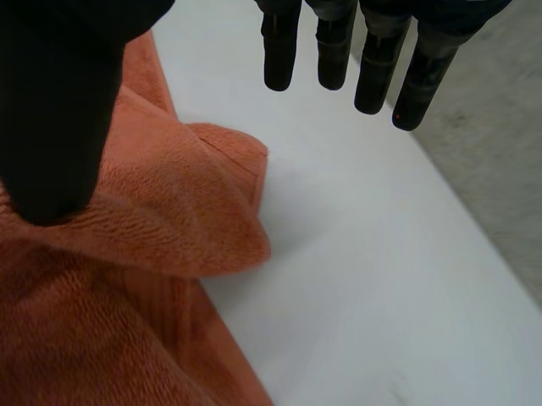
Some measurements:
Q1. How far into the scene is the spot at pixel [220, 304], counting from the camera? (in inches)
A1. Roughly 8.9 inches

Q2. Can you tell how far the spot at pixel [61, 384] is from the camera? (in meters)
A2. Roughly 0.152 meters

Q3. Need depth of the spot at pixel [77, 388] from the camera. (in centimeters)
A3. Roughly 15.3 centimeters

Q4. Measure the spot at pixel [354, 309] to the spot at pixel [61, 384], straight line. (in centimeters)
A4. Roughly 22.1 centimeters

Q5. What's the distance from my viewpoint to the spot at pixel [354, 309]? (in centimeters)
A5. Roughly 29.2 centimeters

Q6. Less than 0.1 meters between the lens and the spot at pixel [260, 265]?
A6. No

